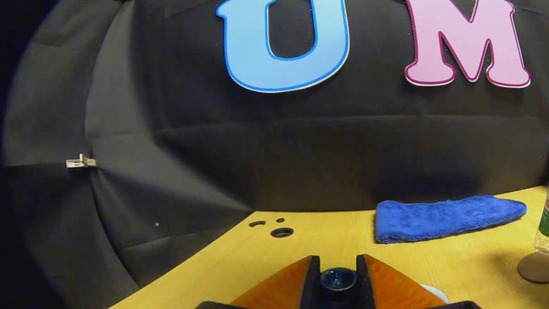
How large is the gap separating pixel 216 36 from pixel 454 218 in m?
0.737

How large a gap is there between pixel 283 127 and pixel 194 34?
384mm

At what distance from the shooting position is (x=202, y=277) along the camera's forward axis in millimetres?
339

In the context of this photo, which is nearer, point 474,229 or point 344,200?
point 474,229

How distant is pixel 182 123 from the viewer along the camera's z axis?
0.600 meters

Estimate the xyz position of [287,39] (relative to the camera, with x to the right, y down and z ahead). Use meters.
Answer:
(0.012, -0.285, 0.444)

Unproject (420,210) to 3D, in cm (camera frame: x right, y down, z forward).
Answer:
(34.4, 15.9, 45.4)

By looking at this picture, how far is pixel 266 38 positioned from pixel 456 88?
1.437 ft

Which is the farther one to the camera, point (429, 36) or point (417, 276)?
point (429, 36)

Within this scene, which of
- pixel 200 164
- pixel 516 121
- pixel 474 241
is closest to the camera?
pixel 474 241

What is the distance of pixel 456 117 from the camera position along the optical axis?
37.2 centimetres

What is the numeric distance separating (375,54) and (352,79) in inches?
3.12

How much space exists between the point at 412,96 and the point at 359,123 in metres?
0.135

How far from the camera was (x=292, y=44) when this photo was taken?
44.4 centimetres

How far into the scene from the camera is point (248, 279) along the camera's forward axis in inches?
13.33

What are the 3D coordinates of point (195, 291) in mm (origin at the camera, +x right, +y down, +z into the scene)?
(-149, 244, 294)

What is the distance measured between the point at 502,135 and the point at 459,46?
0.889ft

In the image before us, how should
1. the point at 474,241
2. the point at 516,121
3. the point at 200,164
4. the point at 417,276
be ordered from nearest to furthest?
the point at 417,276 → the point at 474,241 → the point at 516,121 → the point at 200,164

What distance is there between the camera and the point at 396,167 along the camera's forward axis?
18.67 inches

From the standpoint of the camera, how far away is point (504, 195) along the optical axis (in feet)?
1.240

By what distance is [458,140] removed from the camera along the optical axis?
389 millimetres

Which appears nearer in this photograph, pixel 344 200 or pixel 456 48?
pixel 456 48

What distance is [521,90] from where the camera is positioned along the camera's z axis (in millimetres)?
272
